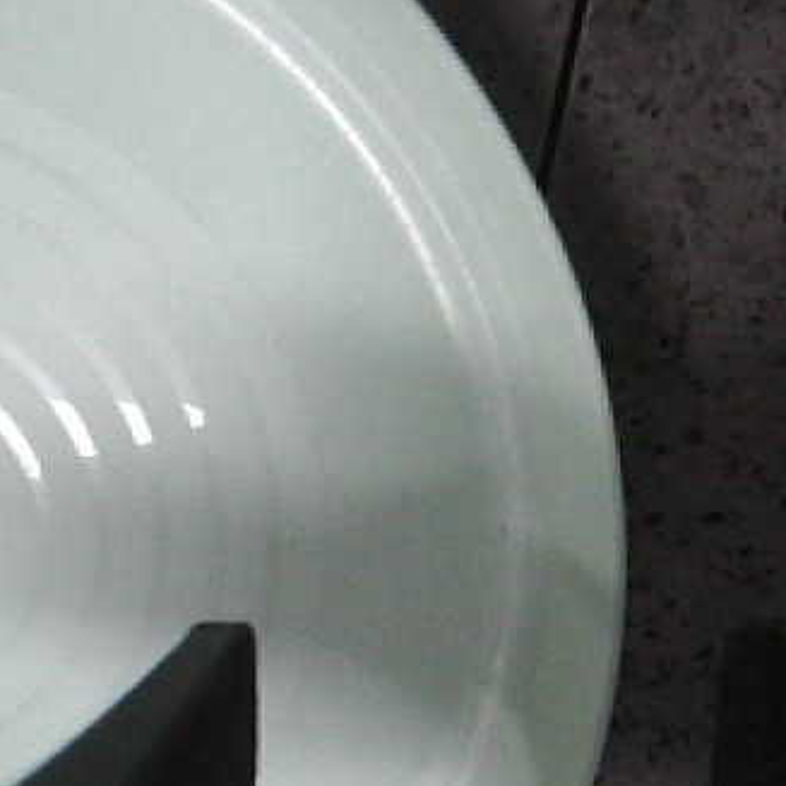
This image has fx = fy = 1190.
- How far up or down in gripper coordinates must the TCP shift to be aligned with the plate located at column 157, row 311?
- up: 0.031m
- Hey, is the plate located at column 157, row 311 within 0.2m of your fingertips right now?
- yes
